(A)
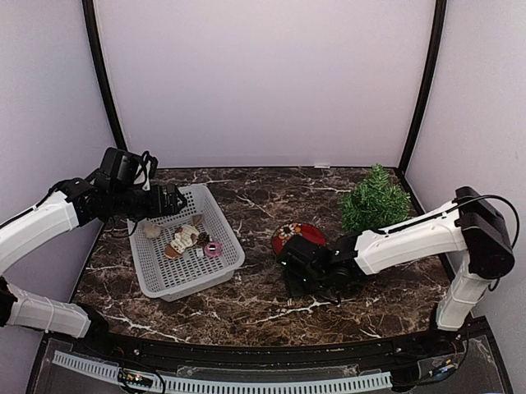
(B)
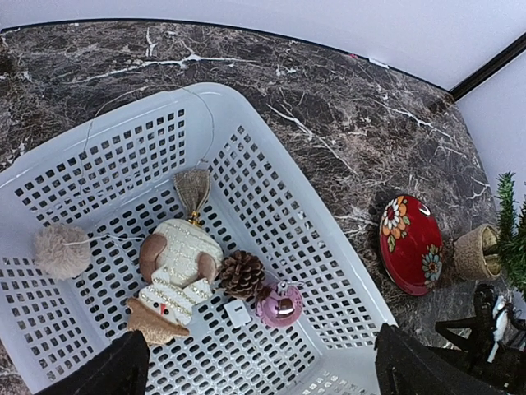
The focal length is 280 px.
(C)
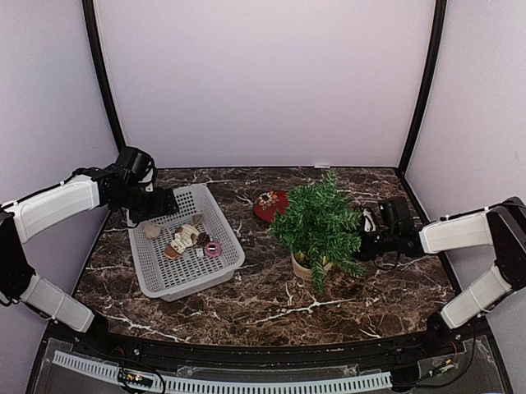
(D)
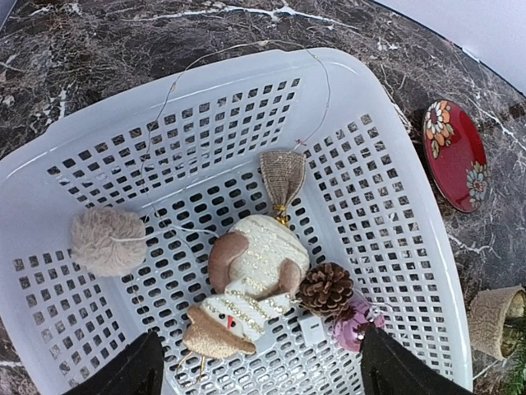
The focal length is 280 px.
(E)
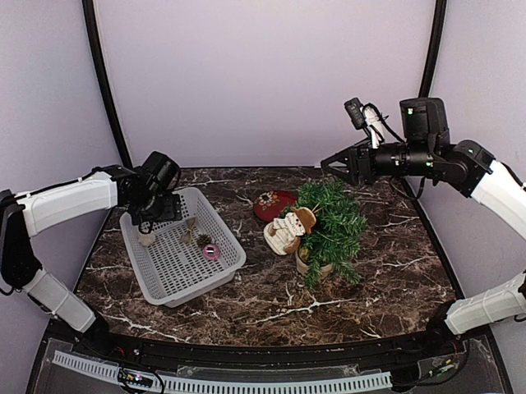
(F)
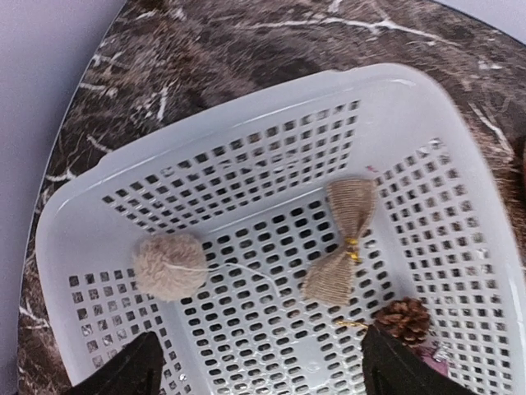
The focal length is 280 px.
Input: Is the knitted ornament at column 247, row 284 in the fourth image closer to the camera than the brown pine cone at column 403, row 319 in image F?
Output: no
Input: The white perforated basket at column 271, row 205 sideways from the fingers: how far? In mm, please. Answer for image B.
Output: right 11
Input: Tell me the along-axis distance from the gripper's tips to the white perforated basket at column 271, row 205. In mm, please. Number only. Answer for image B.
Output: 177
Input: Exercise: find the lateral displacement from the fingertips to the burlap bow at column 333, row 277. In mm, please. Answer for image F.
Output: right 56
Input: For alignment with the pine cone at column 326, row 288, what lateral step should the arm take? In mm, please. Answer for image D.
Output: right 52
